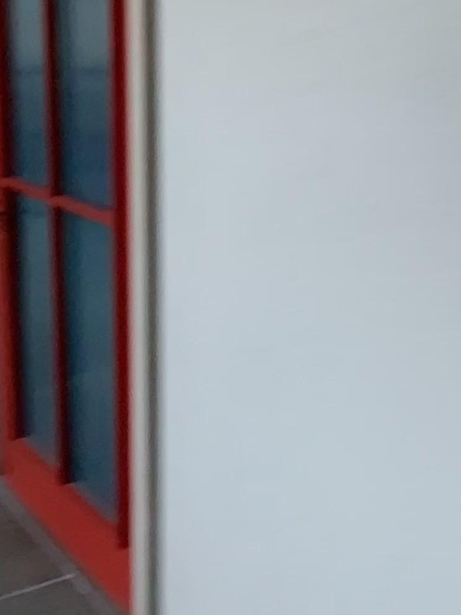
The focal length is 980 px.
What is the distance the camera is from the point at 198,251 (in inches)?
80.7

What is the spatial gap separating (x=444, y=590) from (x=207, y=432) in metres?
0.72

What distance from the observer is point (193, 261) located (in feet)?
6.79

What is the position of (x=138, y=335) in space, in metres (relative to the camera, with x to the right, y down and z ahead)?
(-0.21, 0.06, 2.25)

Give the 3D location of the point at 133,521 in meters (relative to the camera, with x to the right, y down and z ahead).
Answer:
(-0.23, 0.51, 2.37)

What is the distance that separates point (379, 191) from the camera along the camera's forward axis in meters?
1.55

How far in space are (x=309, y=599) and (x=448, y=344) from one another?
680mm

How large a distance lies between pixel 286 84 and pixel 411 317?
48 centimetres

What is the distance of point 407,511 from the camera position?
1.61 meters

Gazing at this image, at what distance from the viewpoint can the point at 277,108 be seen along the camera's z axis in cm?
175

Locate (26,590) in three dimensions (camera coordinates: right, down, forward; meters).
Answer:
(-0.58, 0.80, 2.79)

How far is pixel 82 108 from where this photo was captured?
2.76 m

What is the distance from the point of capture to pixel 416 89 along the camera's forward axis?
144 cm

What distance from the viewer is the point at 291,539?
6.32ft

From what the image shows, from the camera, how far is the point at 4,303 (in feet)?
10.8
